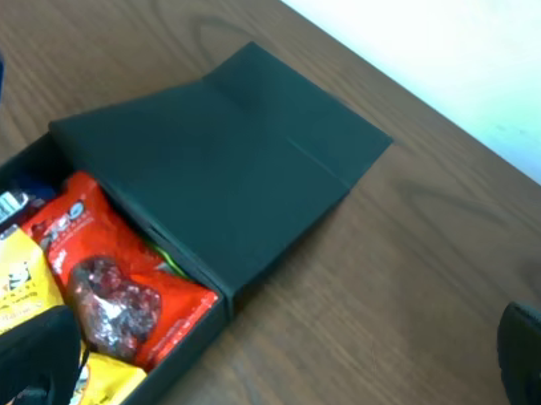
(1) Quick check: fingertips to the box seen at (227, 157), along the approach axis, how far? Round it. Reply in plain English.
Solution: 30 cm.
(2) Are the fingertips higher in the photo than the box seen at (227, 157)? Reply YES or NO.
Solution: NO.
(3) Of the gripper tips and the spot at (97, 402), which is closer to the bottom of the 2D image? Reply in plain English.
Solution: The spot at (97, 402) is closer to the bottom edge than the gripper tips.
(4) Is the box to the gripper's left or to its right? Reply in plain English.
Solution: For the box, it's left.
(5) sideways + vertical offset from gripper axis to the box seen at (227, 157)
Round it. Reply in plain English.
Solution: Aligning the claw with the box seen at (227, 157) in the tool frame takes 5 cm to the left and 7 cm down.
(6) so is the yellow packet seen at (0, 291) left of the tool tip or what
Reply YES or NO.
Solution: YES.
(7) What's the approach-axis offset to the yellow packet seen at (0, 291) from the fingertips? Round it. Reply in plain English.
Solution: Close to 16 cm.
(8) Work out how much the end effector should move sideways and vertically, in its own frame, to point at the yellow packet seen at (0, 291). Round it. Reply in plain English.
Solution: Go 19 cm to the left and 12 cm down.
